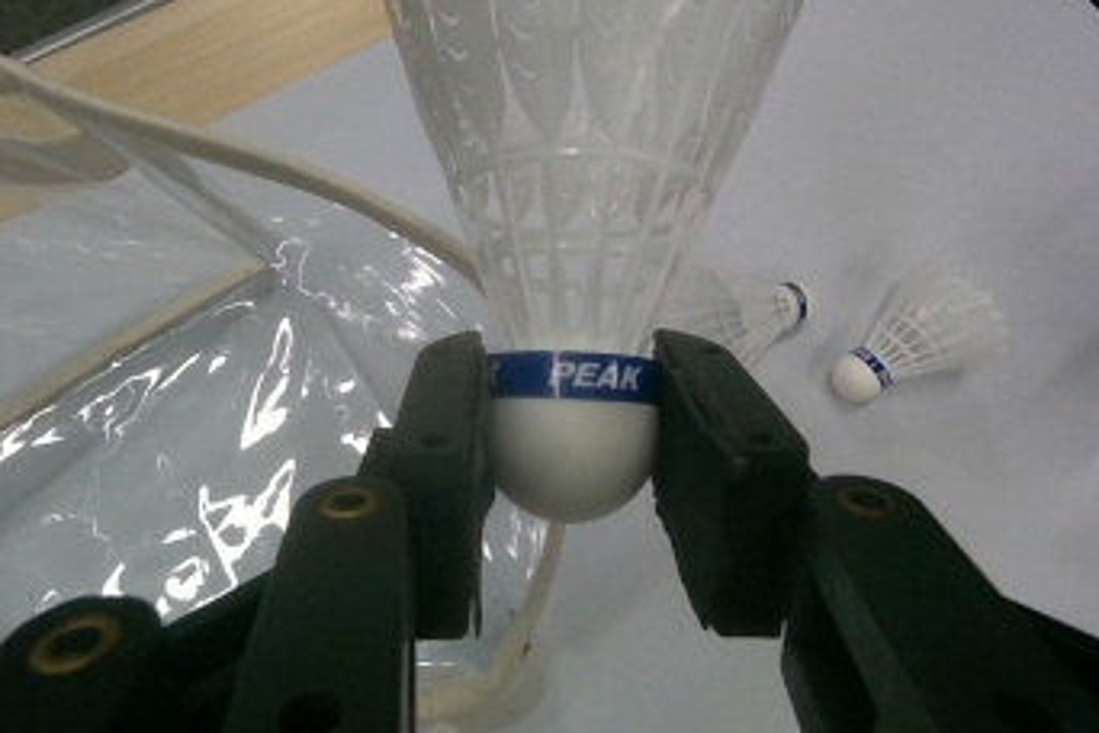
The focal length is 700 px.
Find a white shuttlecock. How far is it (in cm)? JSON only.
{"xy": [939, 329], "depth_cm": 35.3}
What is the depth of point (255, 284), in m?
0.362
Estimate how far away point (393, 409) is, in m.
0.355
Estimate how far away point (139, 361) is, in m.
0.347
